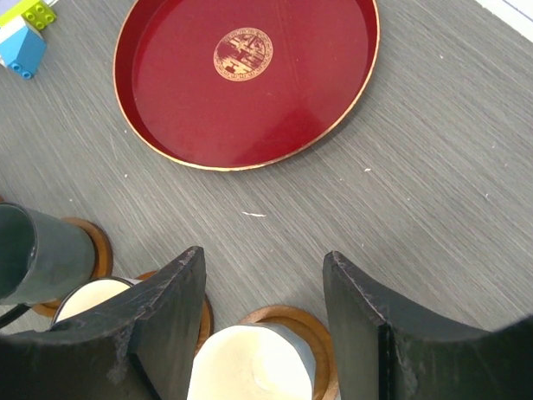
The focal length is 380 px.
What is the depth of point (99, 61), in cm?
47.6
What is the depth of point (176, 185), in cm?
41.3
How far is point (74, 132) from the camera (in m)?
0.457
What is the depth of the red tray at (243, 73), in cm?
43.0
